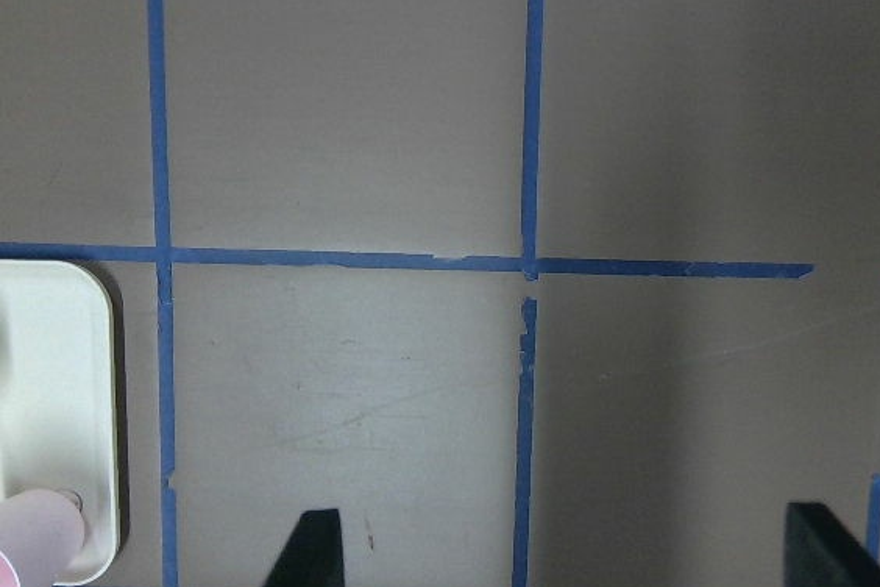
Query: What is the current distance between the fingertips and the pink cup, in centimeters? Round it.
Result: 44 centimeters
